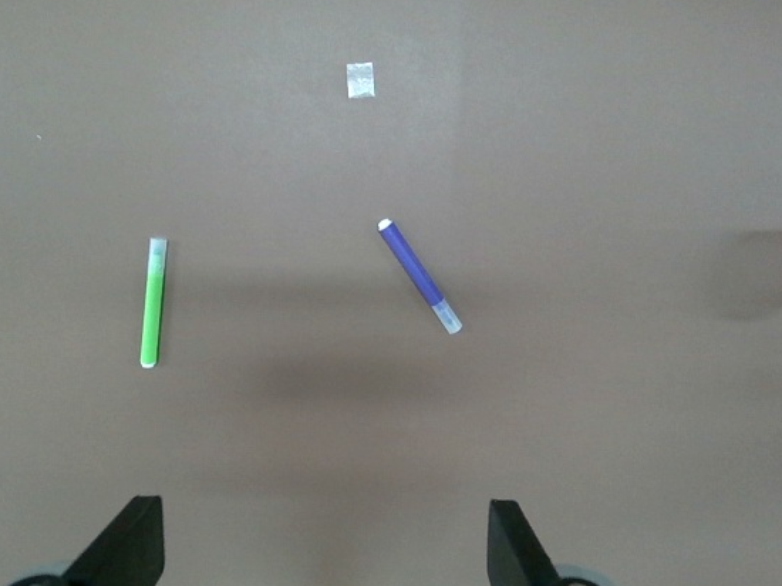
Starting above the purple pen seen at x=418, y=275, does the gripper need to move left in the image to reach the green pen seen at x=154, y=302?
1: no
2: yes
2
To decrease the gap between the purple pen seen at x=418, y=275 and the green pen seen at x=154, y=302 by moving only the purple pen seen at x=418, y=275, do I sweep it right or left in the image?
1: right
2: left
2
